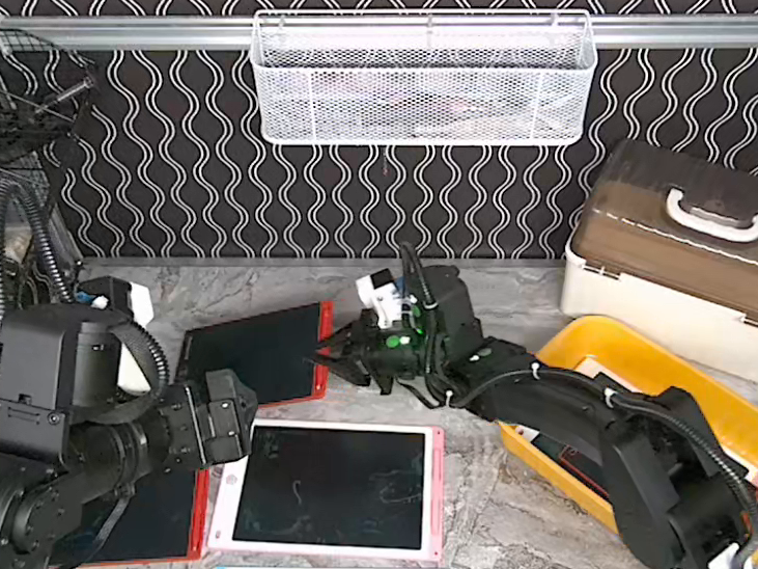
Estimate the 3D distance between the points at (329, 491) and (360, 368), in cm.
19.1
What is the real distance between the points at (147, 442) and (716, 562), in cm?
45.4
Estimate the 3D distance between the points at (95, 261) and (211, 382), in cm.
78.8
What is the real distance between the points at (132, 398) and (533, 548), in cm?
55.4
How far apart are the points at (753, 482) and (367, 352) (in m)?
0.52
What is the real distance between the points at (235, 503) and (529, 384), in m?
0.43
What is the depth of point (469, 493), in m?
0.98
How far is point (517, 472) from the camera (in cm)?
99.4
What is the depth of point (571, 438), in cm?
68.2
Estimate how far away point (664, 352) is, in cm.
103.6
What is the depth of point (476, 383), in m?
0.78
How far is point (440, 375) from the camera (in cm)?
81.5
